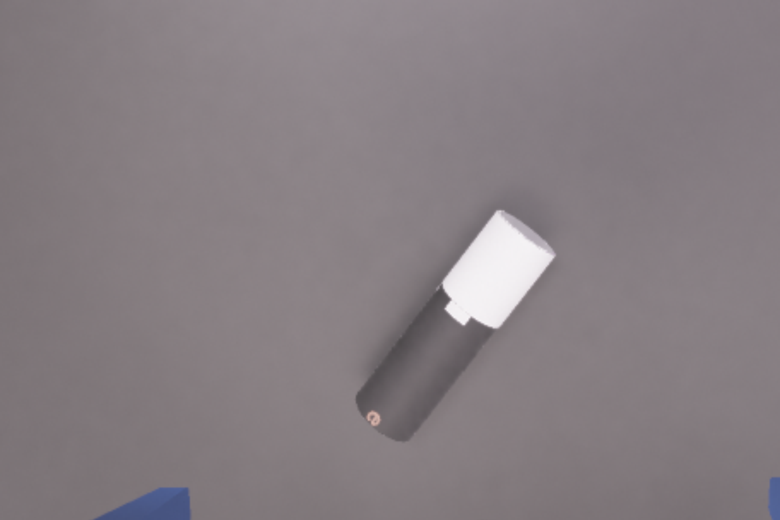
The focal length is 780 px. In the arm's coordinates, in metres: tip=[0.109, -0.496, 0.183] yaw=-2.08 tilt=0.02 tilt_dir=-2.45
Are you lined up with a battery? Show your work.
Battery: at (454, 327)
Going straight down, the gripper lands at: (475, 318)
Error right in the picture ≈ -0.006 m
Error up in the picture ≈ -0.002 m
Picture right, in the arm's axes = (cos(yaw), sin(yaw)) = (cos(-2.08), sin(-2.08)) = (-0.487, -0.873)
Picture up, in the arm's axes = (-sin(yaw), cos(yaw)) = (0.873, -0.487)
Move = error right × picture right + error up × picture up = -0.006 × (-0.487, -0.873) + (-0.002) × (0.873, -0.487) = (0.001, 0.006) m
New position = tip + move = (0.109, -0.496) + (0.001, 0.006) = (0.110, -0.490) m
Length of the move = √(0.001² + 0.006²) = 0.006 m
Lined up (within 0.02 m)? 0.006 < 0.02, so yes
